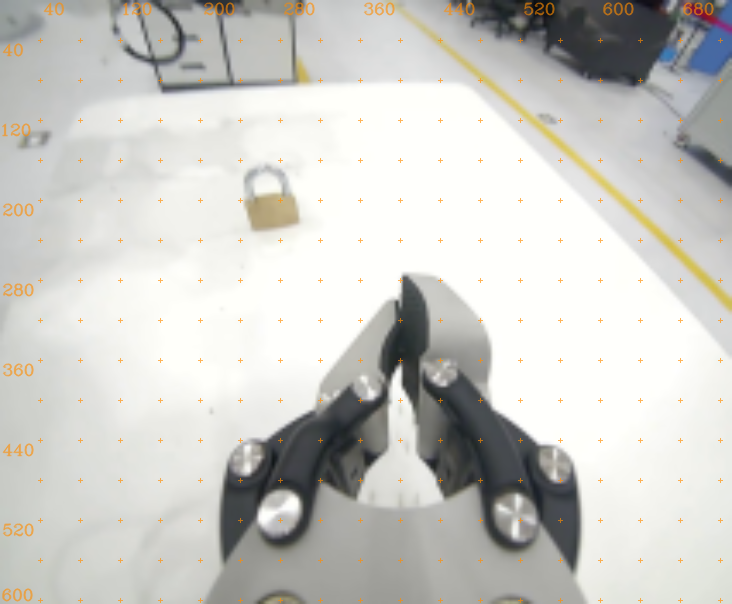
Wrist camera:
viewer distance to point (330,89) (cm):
49.5
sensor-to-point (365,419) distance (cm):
8.1
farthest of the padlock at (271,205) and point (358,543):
padlock at (271,205)
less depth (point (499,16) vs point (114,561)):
point (114,561)
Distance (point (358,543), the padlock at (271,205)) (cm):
28.9
